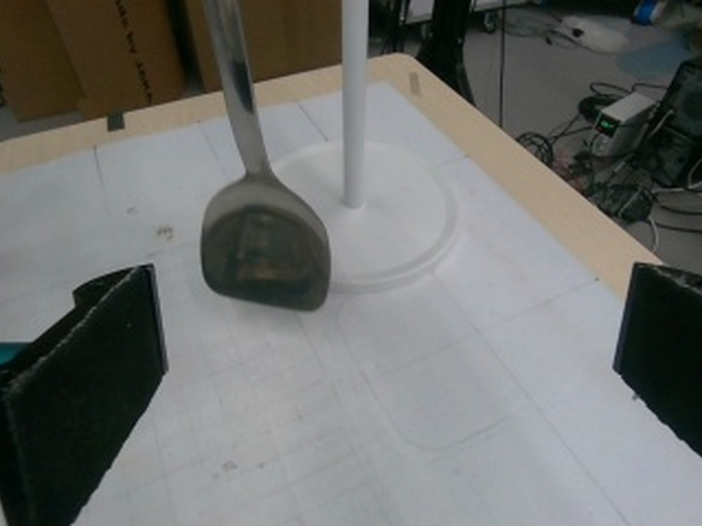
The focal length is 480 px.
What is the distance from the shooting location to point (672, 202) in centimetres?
147.1

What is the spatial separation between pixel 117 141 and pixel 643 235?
1386 millimetres

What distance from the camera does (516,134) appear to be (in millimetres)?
1714

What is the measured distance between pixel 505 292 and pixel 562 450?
0.135 metres

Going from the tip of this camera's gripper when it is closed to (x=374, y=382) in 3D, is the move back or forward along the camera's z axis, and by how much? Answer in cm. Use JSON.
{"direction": "forward", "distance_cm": 24.0}

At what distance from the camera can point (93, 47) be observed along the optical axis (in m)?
1.253

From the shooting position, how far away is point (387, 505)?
297mm

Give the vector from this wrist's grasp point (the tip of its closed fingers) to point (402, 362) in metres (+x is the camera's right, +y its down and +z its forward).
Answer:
(0.033, 0.067, 0.251)

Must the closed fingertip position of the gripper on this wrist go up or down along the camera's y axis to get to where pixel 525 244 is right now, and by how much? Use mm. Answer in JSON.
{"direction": "up", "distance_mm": 26}

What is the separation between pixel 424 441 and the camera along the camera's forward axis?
324mm

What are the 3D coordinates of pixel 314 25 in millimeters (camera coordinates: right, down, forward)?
(-146, -955, 1901)

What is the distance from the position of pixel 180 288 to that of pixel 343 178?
0.644ft

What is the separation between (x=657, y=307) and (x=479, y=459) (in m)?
0.273

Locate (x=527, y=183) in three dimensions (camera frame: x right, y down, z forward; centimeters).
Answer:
(19.3, -8.8, 52.8)

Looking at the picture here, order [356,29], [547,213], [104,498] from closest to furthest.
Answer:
[104,498], [356,29], [547,213]

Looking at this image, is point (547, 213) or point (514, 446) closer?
point (514, 446)

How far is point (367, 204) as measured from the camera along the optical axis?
18.40 inches

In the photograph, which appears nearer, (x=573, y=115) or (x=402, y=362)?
(x=402, y=362)

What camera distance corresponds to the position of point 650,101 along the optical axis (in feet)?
5.093

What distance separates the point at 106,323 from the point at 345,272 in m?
0.342

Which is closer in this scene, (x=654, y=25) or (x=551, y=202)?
(x=551, y=202)

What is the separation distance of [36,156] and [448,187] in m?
0.476

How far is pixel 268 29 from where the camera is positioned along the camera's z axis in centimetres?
179.2

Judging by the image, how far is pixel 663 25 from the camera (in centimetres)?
232.8

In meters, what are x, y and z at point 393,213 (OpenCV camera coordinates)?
(0.041, -0.047, 0.458)

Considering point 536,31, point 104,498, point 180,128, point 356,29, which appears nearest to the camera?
point 104,498

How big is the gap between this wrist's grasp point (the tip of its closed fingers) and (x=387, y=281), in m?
0.295
